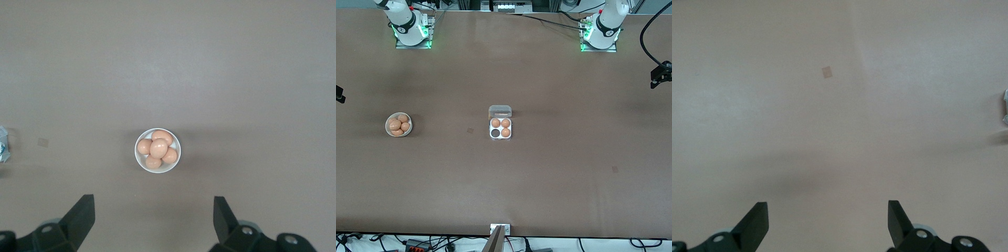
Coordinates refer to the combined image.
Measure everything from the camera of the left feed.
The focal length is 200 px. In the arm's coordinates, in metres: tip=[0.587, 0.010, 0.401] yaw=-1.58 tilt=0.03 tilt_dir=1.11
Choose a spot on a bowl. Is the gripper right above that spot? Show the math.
Bowl: pixel (138, 156)
Going straight down, the gripper lands at: (166, 135)
Error right in the picture ~ -0.078 m
Error up in the picture ~ -0.058 m
Picture right, in the arm's axes = (cos(yaw), sin(yaw)) = (cos(-1.58), sin(-1.58)) = (-0.009, -1.000)
Picture up, in the arm's axes = (-sin(yaw), cos(yaw)) = (1.000, -0.009)
Move = error right * picture right + error up * picture up = -0.078 * (-0.009, -1.000) + (-0.058) * (1.000, -0.009) = (-0.057, 0.079) m
Target = tip + move = (0.587, 0.010) + (-0.057, 0.079) = (0.530, 0.089) m
Distance to move = sqrt((-0.057)**2 + 0.079**2) = 0.097 m
Lined up (within 0.02 m)? 0.097 >= 0.02, so no
